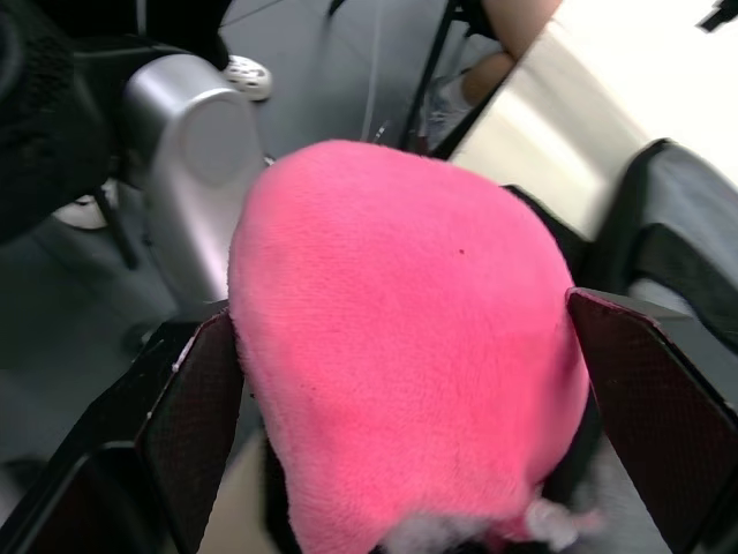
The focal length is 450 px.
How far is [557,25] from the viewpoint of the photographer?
28.0 centimetres

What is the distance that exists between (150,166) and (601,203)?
0.27 m

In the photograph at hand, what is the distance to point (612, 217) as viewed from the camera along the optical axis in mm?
208

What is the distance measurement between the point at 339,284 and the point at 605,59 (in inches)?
11.75

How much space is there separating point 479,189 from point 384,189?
0.080ft

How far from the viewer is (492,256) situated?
0.09 metres

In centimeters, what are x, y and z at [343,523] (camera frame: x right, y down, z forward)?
(-0.4, 4.0, 7.3)

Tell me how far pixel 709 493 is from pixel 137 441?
0.07 metres

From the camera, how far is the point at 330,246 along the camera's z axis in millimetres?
81

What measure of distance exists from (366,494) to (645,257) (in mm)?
157

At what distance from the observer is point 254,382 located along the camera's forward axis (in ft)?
0.27

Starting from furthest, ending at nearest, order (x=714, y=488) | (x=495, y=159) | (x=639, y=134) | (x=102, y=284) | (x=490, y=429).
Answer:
(x=102, y=284) > (x=639, y=134) > (x=495, y=159) > (x=490, y=429) > (x=714, y=488)

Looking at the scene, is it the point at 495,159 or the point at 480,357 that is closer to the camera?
the point at 480,357

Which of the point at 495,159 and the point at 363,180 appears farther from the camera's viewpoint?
the point at 495,159

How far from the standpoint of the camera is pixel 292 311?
77 millimetres

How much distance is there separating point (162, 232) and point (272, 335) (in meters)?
0.30

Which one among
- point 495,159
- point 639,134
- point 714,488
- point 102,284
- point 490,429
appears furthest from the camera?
point 102,284

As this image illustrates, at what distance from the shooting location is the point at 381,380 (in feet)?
0.25

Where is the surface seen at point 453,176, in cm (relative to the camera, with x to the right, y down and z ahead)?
(1.8, -2.1, 10.0)

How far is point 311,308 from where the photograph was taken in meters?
0.08

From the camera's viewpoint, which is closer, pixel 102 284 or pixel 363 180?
pixel 363 180

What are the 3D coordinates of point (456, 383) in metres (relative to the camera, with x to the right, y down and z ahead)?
(0.015, 0.020, 0.081)

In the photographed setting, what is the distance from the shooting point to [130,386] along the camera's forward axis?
64 mm
